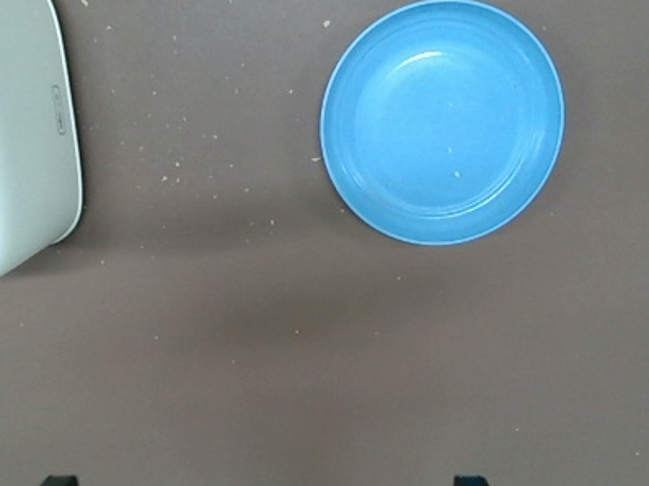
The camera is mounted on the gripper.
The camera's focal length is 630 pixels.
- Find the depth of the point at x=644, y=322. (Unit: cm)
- The camera is 59.8 centimeters from the point at x=644, y=322.
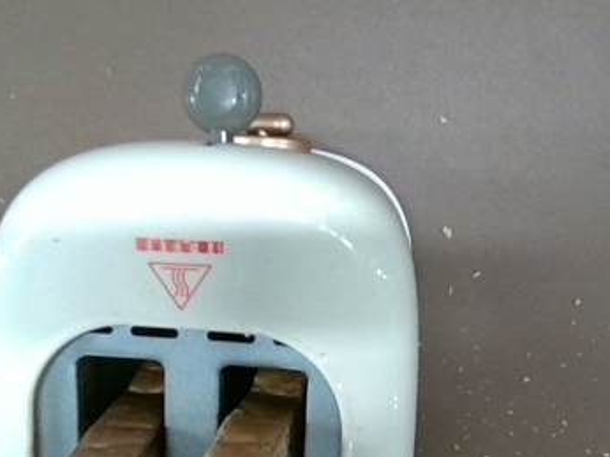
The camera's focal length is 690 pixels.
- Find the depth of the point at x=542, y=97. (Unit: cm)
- The camera is 33.1 centimeters from the point at x=542, y=97.
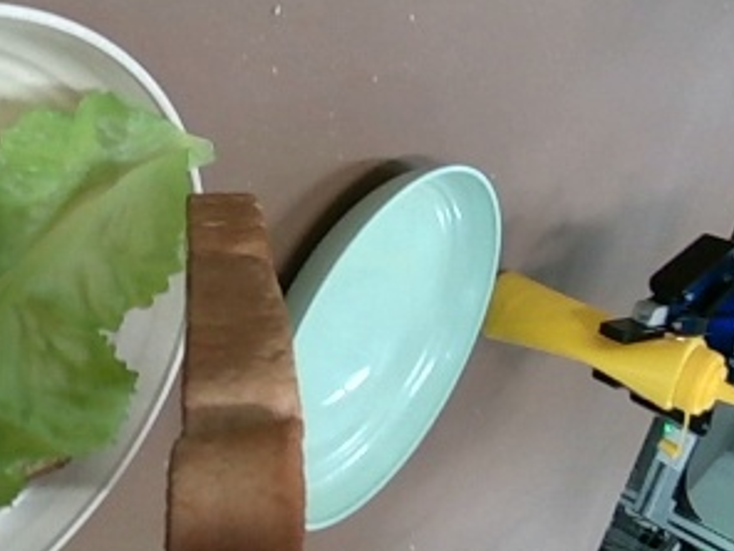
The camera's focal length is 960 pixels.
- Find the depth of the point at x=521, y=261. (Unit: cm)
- The camera is 68.4 centimeters from the point at x=521, y=261.
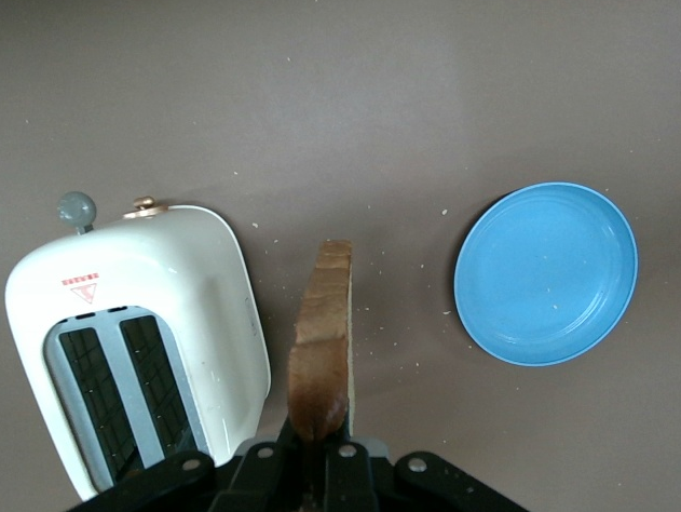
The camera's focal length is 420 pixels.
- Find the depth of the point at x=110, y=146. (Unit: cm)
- The camera is 40.6 centimeters from the point at x=110, y=146.
